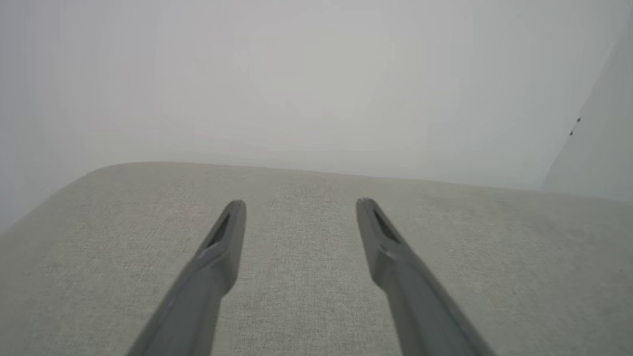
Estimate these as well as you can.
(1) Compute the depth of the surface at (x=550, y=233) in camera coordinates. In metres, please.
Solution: About 0.39 m.
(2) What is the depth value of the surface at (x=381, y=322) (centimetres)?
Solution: Around 24 cm.
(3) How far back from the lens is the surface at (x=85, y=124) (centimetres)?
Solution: Estimated at 57 cm.
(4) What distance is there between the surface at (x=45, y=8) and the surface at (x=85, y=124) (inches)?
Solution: Roughly 9 in in a straight line.
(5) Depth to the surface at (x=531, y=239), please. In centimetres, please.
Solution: Roughly 36 cm from the viewpoint.
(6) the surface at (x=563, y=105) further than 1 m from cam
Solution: No
